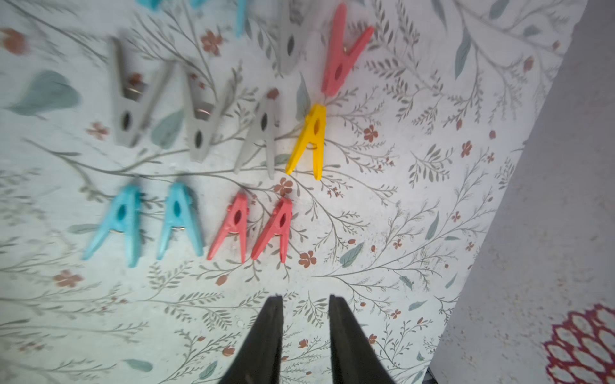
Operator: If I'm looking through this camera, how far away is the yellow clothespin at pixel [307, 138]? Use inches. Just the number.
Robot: 6.5
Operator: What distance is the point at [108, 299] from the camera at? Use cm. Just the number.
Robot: 16.4
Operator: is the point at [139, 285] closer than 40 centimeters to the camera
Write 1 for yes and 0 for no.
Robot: 1
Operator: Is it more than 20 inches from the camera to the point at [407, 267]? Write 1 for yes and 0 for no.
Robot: 0
